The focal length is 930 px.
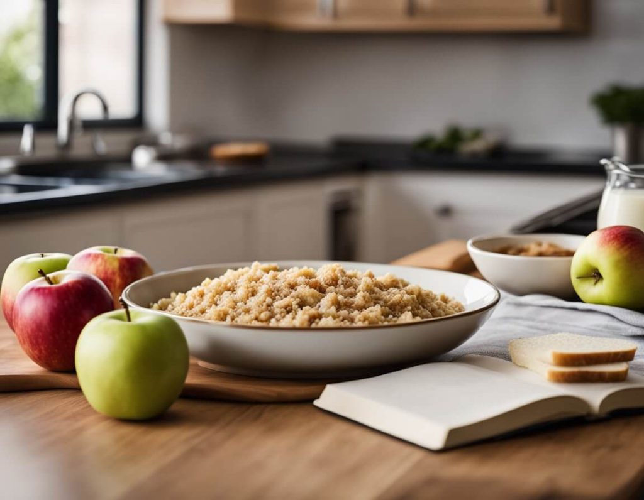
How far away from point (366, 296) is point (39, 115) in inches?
113

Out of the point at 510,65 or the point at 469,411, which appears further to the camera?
the point at 510,65

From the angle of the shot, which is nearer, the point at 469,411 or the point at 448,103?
the point at 469,411

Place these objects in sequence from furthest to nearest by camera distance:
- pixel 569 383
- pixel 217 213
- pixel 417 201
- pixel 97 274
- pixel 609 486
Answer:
pixel 417 201
pixel 217 213
pixel 97 274
pixel 569 383
pixel 609 486

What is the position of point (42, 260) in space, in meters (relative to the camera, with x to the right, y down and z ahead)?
(-0.35, 0.01, 1.16)

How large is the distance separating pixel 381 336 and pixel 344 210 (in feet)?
9.25

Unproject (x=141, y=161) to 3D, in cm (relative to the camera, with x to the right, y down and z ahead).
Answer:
(-70, -34, 359)

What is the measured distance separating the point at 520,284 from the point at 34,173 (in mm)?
2322

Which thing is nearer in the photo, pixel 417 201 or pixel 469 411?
pixel 469 411

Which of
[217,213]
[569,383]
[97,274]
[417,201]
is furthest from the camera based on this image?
[417,201]

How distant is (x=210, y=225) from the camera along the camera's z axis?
3020 mm

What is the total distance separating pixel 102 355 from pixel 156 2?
3.37 meters

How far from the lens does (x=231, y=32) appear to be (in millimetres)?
4484

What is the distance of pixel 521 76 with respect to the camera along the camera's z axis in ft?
13.6

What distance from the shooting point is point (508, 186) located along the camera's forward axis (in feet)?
11.7

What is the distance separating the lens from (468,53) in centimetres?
423

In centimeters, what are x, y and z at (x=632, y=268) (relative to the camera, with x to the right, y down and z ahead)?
(40, 2, 120)

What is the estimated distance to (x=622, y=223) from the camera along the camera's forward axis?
1.39 m

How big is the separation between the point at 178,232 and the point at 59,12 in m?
1.24

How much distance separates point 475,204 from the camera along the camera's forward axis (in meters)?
3.62

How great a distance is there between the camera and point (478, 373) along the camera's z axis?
0.93m

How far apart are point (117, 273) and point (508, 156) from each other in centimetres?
306

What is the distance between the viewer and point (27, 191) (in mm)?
2807
